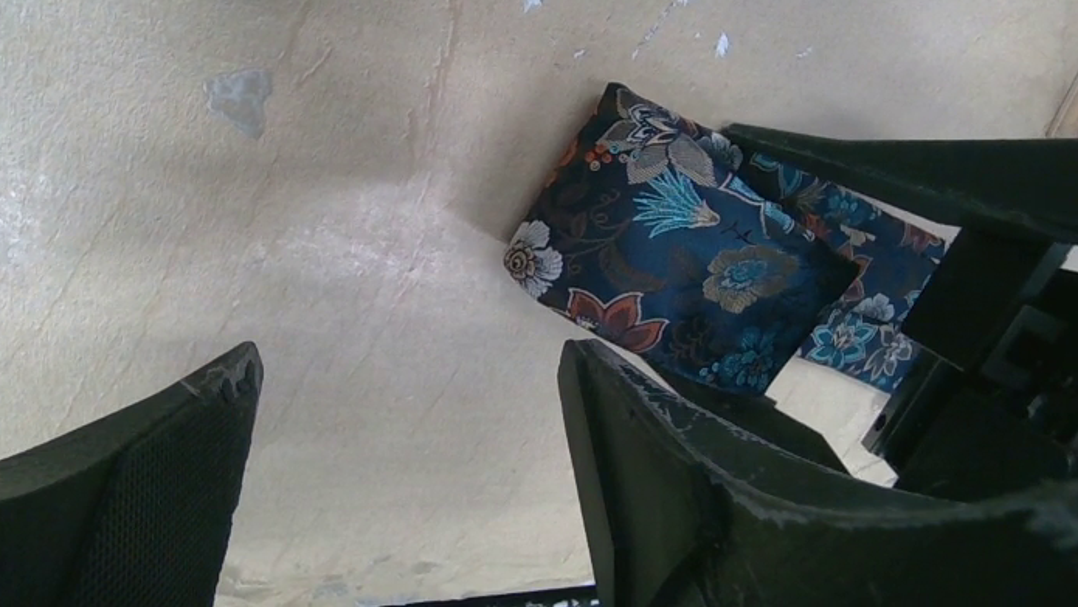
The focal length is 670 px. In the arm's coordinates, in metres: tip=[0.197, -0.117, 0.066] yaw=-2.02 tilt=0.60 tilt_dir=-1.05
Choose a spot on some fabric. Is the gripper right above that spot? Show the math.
Fabric: at (655, 252)
Spot straight below the gripper: (361, 263)
Offset right in the picture ≈ 0.072 m
Offset up in the picture ≈ 0.010 m
Picture right, in the arm's axes = (cos(yaw), sin(yaw)) = (cos(-2.02), sin(-2.02)) = (-0.434, -0.901)
Picture up, in the arm's axes = (-sin(yaw), cos(yaw)) = (0.901, -0.434)
Move = offset right × picture right + offset up × picture up = 0.072 × (-0.434, -0.901) + 0.010 × (0.901, -0.434) = (-0.022, -0.069) m
Goal = tip + move = (0.197, -0.117) + (-0.022, -0.069) = (0.175, -0.186) m
Distance to move = √((-0.022)² + (-0.069)²) = 0.072 m
Lined up (within 0.02 m)? 0.072 ≥ 0.02, so no
